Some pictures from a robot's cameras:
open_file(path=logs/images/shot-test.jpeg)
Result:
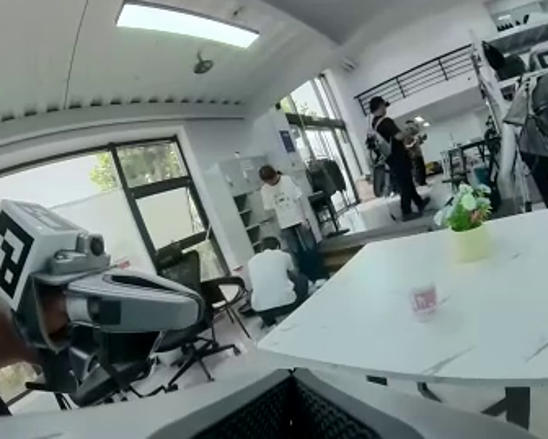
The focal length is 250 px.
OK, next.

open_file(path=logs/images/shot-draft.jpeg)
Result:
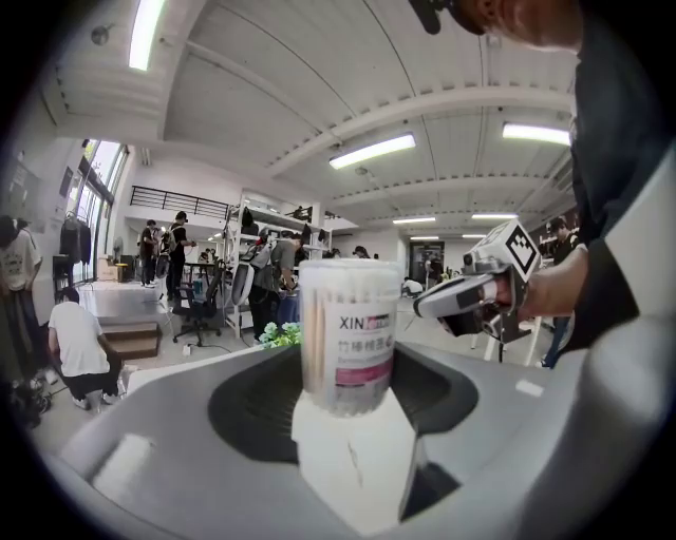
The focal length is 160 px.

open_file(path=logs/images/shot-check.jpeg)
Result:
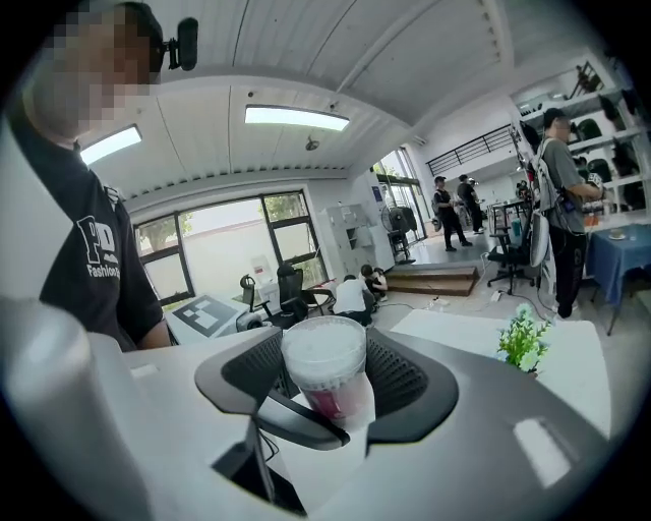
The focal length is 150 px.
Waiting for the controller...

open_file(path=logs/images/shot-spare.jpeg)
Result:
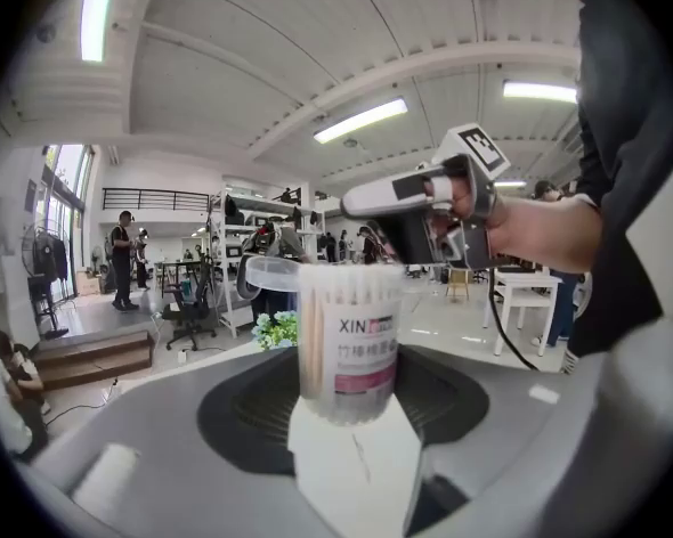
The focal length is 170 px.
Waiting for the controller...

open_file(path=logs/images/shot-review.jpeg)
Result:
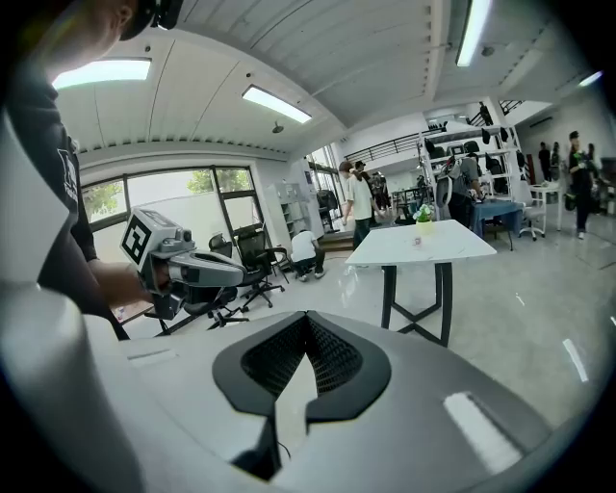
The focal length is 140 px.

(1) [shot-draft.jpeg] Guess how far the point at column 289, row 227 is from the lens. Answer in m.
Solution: 3.11 m or so.
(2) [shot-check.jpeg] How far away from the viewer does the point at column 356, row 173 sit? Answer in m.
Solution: I'd estimate 3.42 m.
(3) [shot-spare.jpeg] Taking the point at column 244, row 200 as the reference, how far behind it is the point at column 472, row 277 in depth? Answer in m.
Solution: My estimate is 2.23 m.
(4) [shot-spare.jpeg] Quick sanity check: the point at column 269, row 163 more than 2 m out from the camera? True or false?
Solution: true
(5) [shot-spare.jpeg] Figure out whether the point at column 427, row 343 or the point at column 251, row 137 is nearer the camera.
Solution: The nearer one is the point at column 427, row 343.
